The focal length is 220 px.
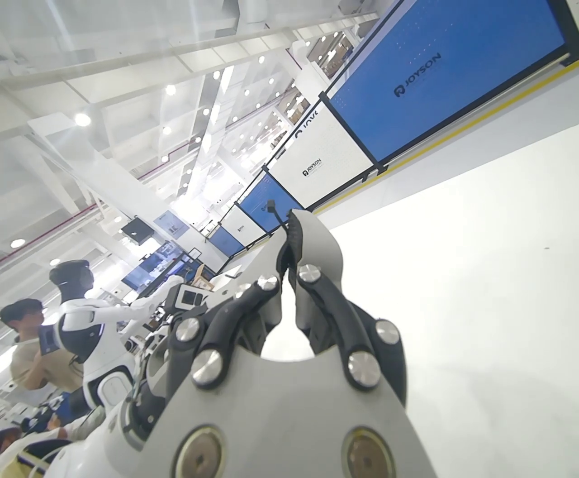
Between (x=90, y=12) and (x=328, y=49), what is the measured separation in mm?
7763

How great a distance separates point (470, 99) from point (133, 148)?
8332 millimetres

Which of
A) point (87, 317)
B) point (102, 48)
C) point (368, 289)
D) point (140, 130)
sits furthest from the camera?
point (140, 130)

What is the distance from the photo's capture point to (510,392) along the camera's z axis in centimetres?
16.6

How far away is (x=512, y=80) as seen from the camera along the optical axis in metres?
1.496

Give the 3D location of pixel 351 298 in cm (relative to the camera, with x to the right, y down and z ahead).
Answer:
(10.9, 12.7, 37.7)

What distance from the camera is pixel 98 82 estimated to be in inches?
191.53

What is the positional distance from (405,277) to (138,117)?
826.6 centimetres

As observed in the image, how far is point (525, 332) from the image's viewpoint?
0.184 metres

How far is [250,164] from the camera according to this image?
773.4cm

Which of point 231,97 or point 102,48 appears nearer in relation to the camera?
point 102,48

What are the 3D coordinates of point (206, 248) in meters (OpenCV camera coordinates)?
(-2.057, 0.433, 4.838)

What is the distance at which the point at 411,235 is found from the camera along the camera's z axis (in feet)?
1.221

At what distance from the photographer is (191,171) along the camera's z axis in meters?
7.732

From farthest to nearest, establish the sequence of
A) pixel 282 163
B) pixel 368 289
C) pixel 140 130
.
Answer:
pixel 140 130, pixel 282 163, pixel 368 289

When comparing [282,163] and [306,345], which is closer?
[306,345]

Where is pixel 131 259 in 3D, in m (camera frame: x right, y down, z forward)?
(-4.581, 0.839, 5.718)

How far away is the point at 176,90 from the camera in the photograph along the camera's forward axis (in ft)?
20.791

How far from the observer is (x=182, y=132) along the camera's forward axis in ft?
24.283

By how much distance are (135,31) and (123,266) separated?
246.83 inches

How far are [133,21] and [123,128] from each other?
8.604ft

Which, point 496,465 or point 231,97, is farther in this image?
point 231,97

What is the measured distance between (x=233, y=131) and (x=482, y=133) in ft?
25.039
